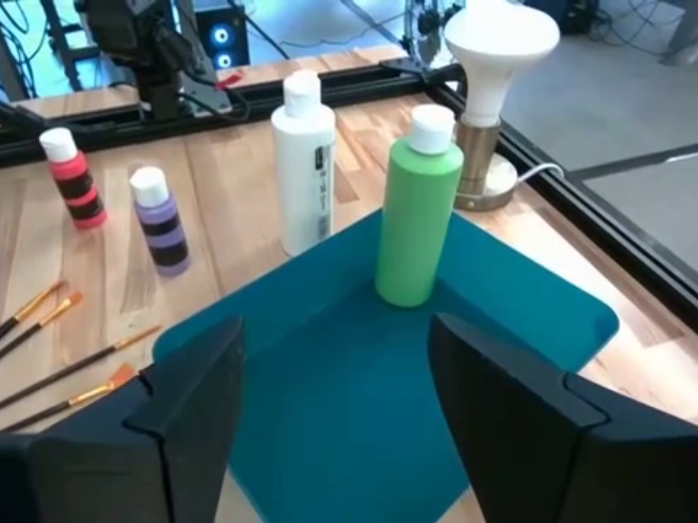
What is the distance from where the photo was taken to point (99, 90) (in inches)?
26.48

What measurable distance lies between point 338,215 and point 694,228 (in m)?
1.84

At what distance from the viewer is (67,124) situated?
55.6cm

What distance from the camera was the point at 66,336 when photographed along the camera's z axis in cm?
36.6

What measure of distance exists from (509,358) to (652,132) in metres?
2.69

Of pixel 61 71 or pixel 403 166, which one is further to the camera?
pixel 61 71

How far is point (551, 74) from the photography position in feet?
9.02

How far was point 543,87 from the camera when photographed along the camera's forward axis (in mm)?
2629

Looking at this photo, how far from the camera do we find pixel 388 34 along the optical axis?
3.06 m

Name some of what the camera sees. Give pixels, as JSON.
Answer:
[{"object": "teal rectangular plastic tray", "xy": [423, 362]}]

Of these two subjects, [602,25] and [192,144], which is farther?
[602,25]

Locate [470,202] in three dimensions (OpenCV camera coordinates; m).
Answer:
(0.122, -0.060, 0.495)

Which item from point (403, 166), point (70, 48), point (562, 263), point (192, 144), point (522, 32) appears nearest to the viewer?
point (403, 166)

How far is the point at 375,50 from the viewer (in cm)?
79.3

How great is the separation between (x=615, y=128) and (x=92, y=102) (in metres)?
2.37

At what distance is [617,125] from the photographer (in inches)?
92.51

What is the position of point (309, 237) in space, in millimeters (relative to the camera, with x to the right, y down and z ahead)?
(-37, -22, 422)

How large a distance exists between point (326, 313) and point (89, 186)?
263 millimetres
